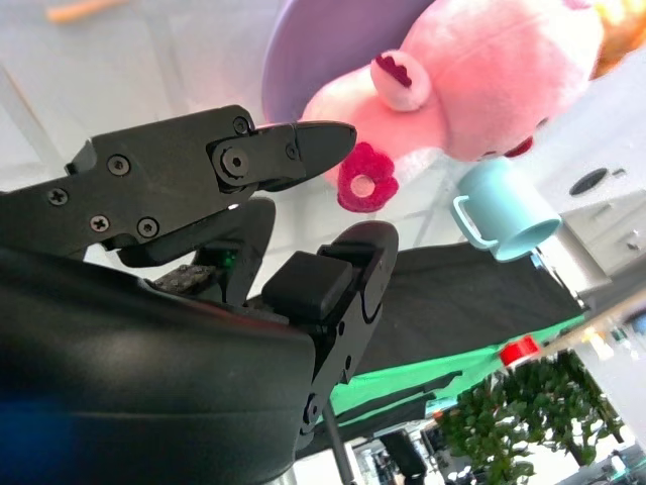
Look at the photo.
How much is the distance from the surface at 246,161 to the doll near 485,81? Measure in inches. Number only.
6.2
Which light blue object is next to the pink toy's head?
A mug
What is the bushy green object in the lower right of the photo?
A leafy plant
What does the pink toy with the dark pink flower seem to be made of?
It seems to be made of soft plush fabric.
